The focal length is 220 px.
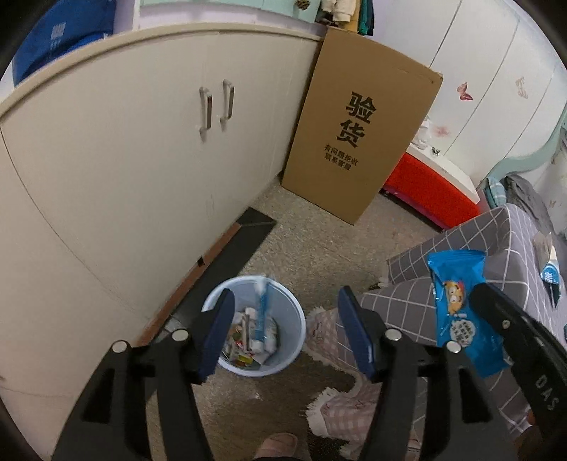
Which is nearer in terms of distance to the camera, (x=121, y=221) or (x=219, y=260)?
(x=121, y=221)

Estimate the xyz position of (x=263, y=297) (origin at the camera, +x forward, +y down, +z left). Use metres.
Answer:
(0.591, 0.168, 0.060)

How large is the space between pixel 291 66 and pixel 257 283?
661 millimetres

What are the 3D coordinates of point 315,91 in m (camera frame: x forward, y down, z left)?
(0.694, -0.557, -0.118)

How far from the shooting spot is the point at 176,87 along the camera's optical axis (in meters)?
0.267

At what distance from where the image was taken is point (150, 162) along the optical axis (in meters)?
0.320

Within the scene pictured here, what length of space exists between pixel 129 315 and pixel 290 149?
3.157ft

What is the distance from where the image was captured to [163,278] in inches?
22.13

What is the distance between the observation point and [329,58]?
570 millimetres

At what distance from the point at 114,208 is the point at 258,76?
0.453 meters

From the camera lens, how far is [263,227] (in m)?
0.957

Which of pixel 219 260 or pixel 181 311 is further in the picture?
pixel 219 260

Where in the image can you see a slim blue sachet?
(263, 312)

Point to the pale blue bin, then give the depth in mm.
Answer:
(296, 350), 449 mm

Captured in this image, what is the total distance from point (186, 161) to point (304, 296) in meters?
0.630

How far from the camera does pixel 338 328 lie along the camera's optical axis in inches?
15.43

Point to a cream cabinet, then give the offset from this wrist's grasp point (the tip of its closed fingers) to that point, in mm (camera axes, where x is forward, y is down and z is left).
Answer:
(141,141), offset (144, -191, 235)

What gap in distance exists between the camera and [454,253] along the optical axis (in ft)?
0.404

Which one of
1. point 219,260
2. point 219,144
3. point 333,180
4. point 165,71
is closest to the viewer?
point 165,71

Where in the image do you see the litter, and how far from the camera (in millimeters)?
(245, 340), 610 millimeters

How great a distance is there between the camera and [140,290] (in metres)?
0.469
